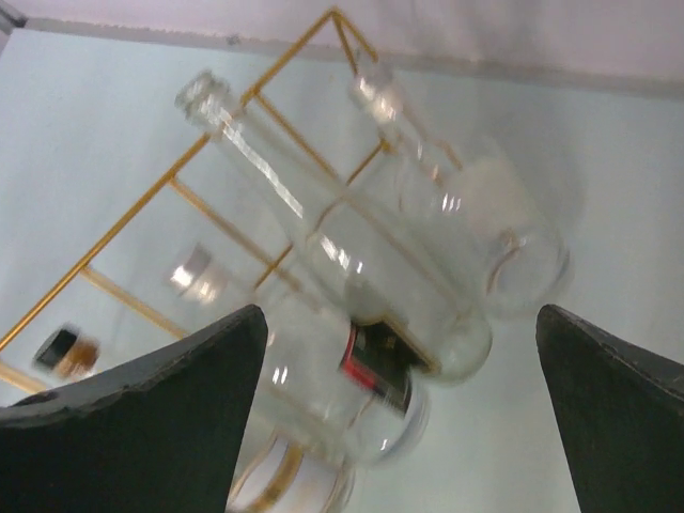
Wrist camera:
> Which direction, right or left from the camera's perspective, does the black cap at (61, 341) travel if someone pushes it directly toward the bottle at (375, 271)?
Right
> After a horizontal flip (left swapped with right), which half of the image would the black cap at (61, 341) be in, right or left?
Right
